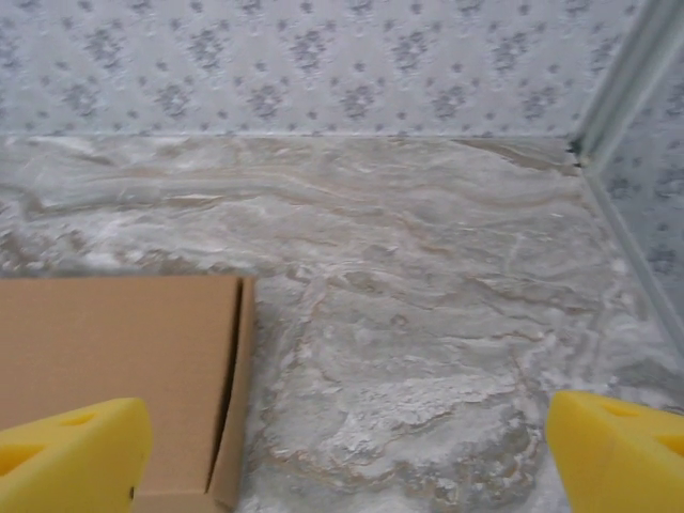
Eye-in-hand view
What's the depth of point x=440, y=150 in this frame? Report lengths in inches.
Approx. 20.5 in

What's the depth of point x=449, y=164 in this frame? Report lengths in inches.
Approx. 19.9 in

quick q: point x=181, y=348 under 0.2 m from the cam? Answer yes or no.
No

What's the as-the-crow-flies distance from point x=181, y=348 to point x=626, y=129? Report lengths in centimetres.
Approx. 55.9 cm

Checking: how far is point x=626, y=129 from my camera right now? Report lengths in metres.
Approx. 0.510 m

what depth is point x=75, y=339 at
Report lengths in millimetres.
Approx. 296 mm

